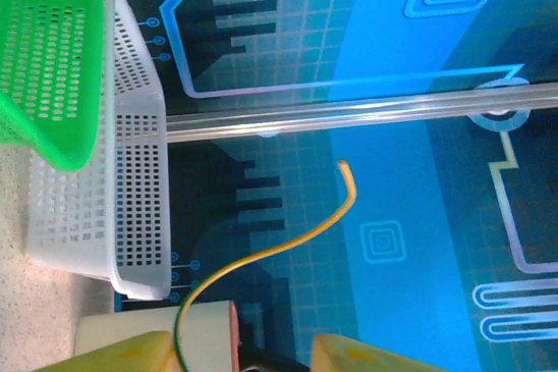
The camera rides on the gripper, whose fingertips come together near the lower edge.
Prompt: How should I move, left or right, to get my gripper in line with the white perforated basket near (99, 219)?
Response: left

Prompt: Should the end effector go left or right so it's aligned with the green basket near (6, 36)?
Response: left

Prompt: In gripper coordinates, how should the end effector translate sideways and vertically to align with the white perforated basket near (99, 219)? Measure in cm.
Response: left 13.4 cm and down 10.5 cm

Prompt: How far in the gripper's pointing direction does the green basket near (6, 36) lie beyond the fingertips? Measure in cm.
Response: 33.6 cm

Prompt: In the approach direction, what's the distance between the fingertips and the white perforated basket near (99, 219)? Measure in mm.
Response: 255 mm

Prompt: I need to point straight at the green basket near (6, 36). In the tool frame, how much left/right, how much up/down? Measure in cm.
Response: left 22.6 cm and up 4.9 cm

